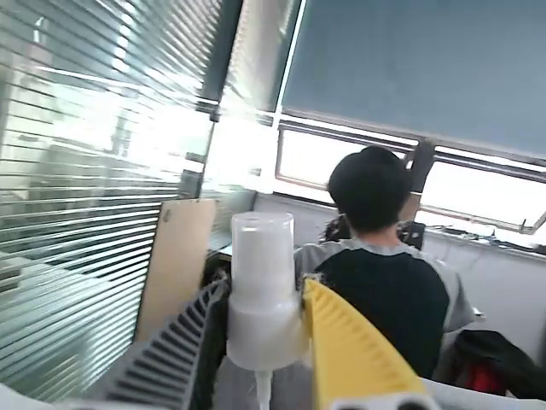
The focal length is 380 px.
the point at [506, 267] or the point at [493, 105] in front: point at [493, 105]
the point at [113, 93] observed depth (millimeters): 704
point-to-point distance the point at [493, 105]–the point at [506, 267] (millimeters): 771
the point at [234, 17] depth (millimeters): 1051
depth order the point at [241, 324] vs the point at [85, 55] - farther: point at [85, 55]
